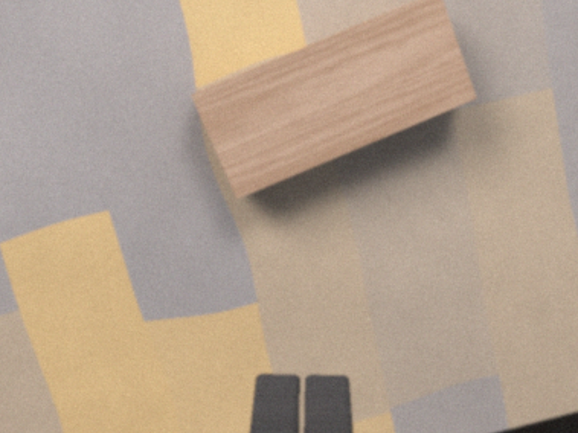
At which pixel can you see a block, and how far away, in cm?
(336, 95), 23.2 cm

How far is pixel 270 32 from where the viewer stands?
247 mm

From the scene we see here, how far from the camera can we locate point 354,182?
0.259 m

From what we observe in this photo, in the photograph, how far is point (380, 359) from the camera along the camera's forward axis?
273mm

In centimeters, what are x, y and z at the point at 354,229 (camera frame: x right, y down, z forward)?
(2.4, 0.5, 26.3)

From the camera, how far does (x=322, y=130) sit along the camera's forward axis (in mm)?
234

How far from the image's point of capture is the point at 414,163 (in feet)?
0.850

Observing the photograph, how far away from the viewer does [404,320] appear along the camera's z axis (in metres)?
0.271

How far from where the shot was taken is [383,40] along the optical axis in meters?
0.229

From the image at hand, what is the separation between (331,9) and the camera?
0.809 ft

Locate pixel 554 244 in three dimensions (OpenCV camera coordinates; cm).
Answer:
(10.0, 1.1, 26.9)
